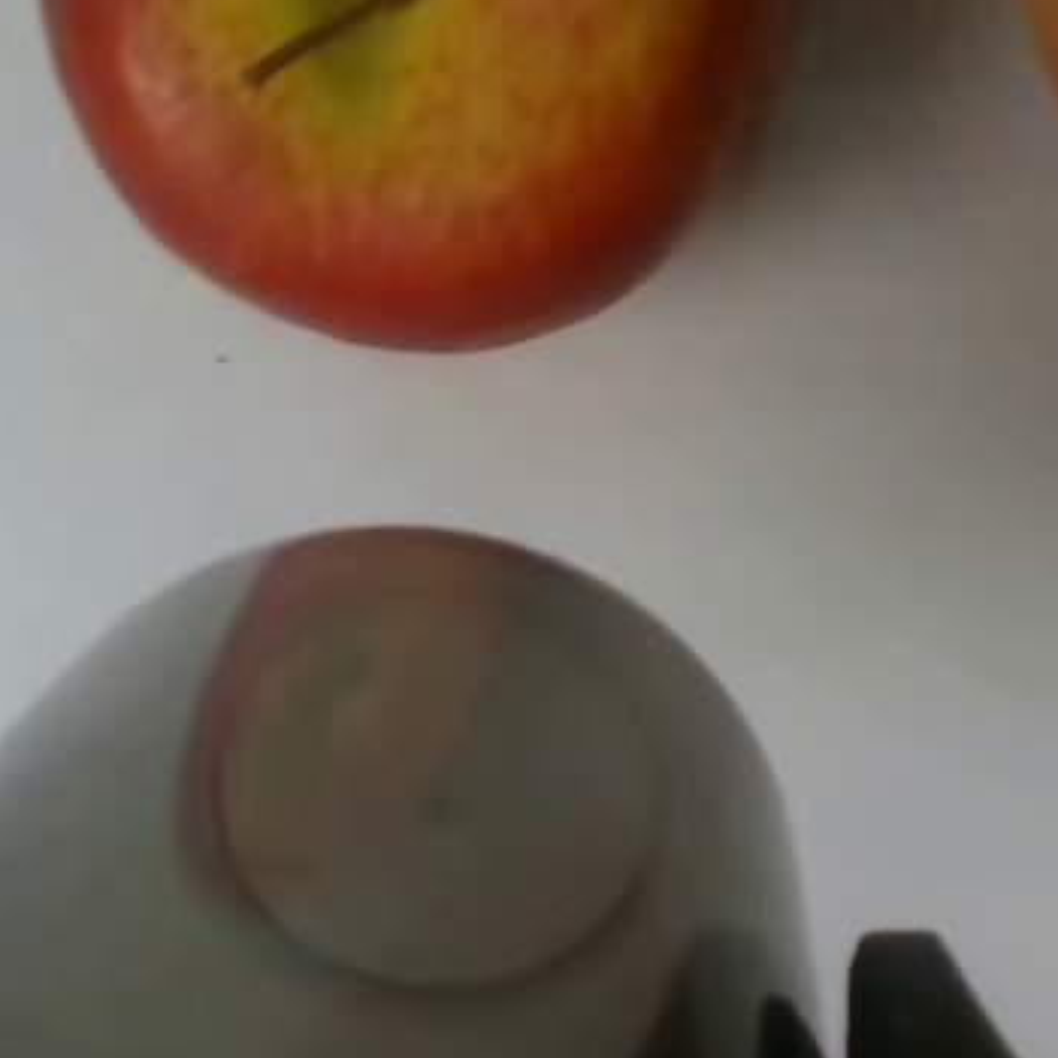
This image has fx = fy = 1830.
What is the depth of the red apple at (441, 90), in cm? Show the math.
True size ≈ 7.0 cm
Endpoints: (68, 90), (742, 90)
Size in the image = 742 - 68 = 674 px
Distance = focal length × true size / size in the image = 1830 × 7.0 / 674 = 19.0 cm
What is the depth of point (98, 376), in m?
0.265
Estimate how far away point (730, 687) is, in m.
0.268
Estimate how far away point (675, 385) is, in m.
0.263
